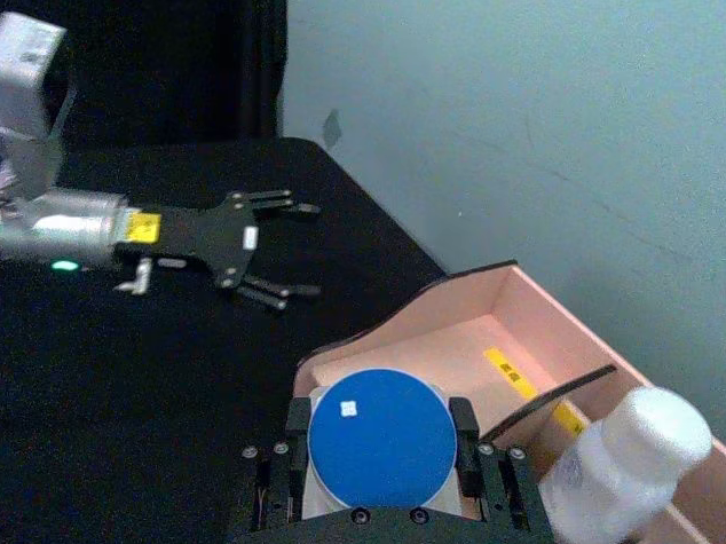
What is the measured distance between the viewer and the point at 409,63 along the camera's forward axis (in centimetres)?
56.7

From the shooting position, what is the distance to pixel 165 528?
0.302 m

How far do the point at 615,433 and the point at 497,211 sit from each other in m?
0.324

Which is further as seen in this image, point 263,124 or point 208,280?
point 263,124

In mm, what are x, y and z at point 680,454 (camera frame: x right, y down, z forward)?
(131, 75, 185)

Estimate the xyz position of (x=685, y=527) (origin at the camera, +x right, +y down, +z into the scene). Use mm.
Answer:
(162, 129, 227)

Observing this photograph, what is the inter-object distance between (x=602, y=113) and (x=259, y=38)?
0.690 metres

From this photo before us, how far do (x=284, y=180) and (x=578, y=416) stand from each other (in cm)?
55.1

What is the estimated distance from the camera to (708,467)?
261 mm

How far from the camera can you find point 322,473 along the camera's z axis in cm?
13.6

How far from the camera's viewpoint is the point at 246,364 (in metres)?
0.418

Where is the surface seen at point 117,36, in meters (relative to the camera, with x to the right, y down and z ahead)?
(-0.399, -0.384, 0.723)

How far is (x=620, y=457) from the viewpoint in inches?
7.95

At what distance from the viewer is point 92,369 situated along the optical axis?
387 mm

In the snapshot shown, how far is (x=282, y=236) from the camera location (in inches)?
23.14

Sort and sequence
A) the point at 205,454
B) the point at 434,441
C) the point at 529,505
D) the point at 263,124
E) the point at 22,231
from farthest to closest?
the point at 263,124
the point at 205,454
the point at 22,231
the point at 434,441
the point at 529,505

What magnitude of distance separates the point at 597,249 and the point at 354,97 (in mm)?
448

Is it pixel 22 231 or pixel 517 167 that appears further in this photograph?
pixel 517 167

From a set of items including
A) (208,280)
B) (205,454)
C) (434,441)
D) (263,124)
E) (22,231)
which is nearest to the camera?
(434,441)

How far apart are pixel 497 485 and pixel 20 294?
49.1 centimetres

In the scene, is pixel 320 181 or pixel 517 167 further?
pixel 320 181

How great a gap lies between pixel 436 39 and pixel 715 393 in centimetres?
43.9

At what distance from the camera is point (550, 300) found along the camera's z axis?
1.117ft
